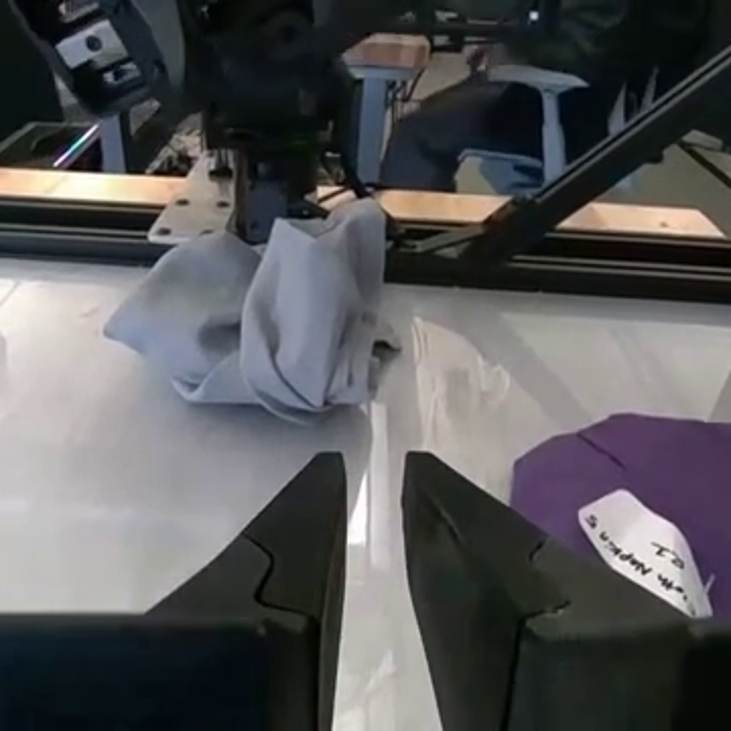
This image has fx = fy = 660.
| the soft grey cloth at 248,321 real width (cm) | 12 |
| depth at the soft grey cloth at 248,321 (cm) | 29 |
